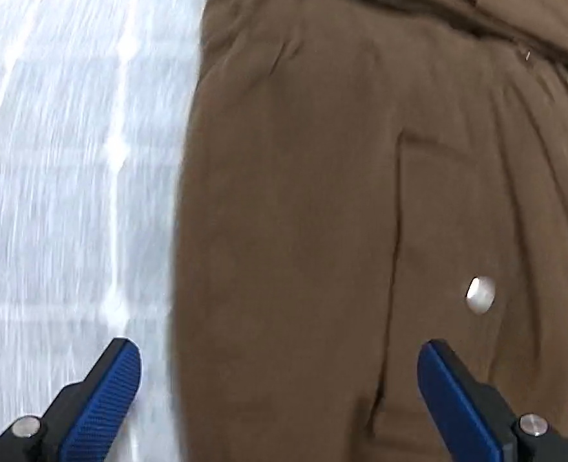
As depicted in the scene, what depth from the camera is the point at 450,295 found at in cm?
17.0

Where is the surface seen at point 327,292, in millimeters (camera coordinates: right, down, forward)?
(18, 25, 156)

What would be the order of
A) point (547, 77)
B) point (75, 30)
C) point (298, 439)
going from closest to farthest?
point (298, 439), point (75, 30), point (547, 77)

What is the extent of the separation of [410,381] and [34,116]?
0.219m

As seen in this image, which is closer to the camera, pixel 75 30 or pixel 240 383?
pixel 240 383

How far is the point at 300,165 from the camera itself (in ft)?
0.564

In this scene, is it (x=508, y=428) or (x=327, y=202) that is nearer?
(x=508, y=428)

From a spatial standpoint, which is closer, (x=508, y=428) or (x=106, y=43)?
(x=508, y=428)

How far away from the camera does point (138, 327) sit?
14.6 centimetres

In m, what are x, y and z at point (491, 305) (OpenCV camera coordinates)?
(0.103, 0.036, 0.174)

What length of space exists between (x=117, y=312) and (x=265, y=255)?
6.4cm

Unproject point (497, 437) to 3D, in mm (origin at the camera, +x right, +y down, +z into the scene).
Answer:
(46, 44, 67)

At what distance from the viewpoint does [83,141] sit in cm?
16.9

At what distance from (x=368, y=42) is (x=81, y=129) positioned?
6.38 inches

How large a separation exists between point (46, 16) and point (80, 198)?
14.1cm

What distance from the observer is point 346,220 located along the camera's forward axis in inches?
6.66

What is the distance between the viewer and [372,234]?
0.170 m

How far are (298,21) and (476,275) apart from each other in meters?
0.165

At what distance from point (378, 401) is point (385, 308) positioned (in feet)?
0.129

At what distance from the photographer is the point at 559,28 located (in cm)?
28.8

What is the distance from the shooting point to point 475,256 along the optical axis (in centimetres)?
17.9

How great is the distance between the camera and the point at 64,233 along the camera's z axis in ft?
0.498

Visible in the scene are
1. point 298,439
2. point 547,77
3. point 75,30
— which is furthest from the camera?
point 547,77
